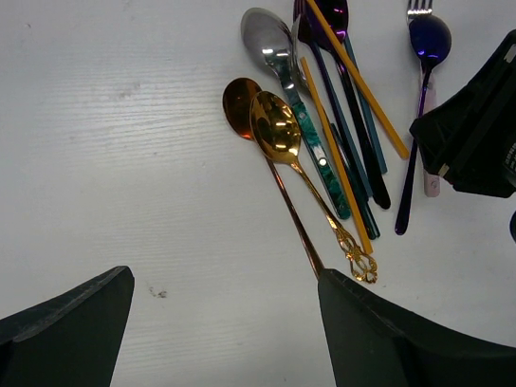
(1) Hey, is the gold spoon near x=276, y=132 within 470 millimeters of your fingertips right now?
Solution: Yes.
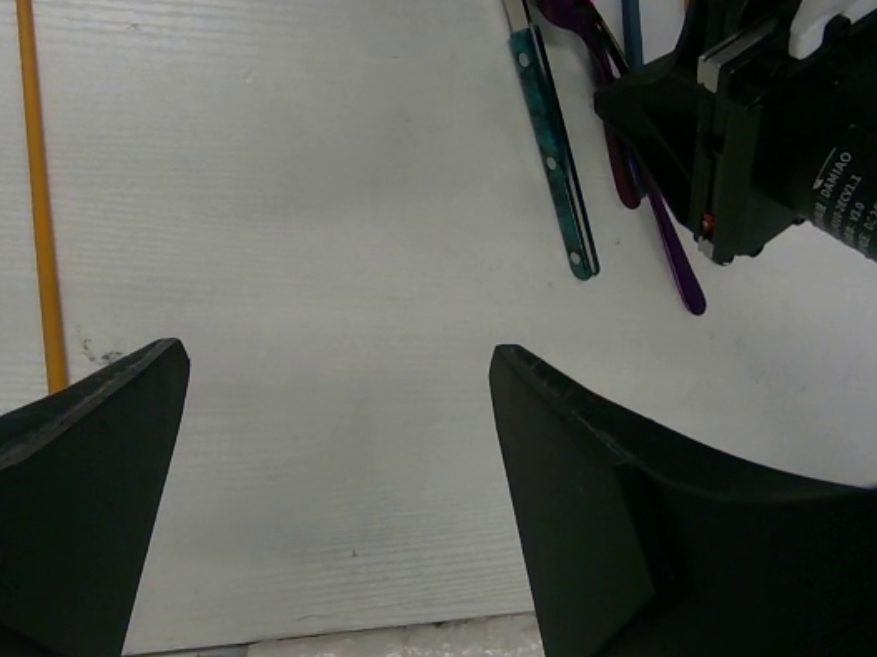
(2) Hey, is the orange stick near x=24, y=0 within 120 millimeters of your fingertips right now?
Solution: No.
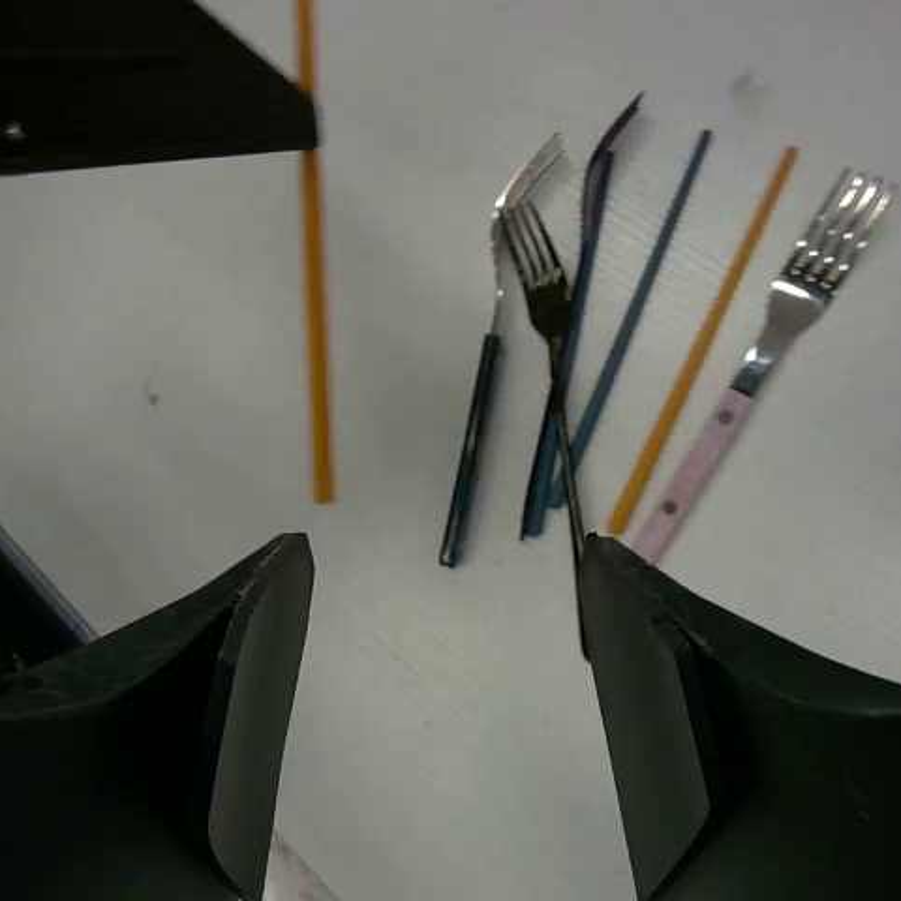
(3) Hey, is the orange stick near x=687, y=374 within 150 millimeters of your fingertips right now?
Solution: No.
